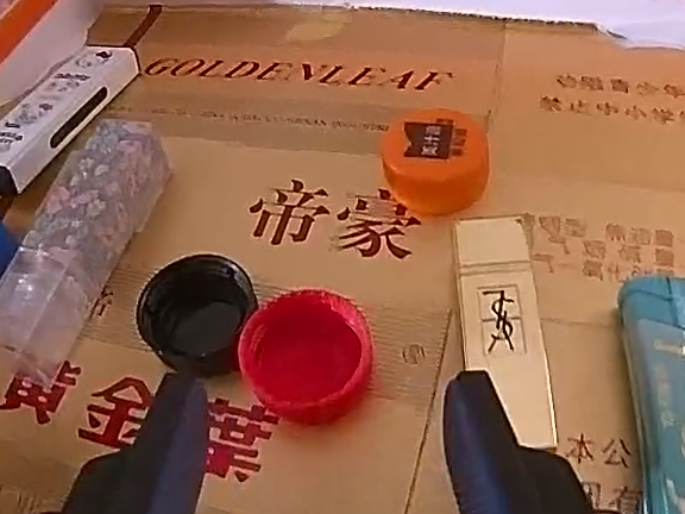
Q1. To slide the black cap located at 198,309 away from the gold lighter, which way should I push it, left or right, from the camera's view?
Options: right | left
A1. left

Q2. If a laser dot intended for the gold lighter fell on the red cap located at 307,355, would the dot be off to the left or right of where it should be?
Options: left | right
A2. left

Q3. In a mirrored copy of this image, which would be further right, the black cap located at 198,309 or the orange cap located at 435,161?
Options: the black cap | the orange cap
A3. the black cap

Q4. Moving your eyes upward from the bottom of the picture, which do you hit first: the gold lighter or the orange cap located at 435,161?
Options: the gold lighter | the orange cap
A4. the gold lighter

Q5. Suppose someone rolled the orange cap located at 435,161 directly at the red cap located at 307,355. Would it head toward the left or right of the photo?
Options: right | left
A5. left

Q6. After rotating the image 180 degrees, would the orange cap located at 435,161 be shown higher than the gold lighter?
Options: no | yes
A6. no

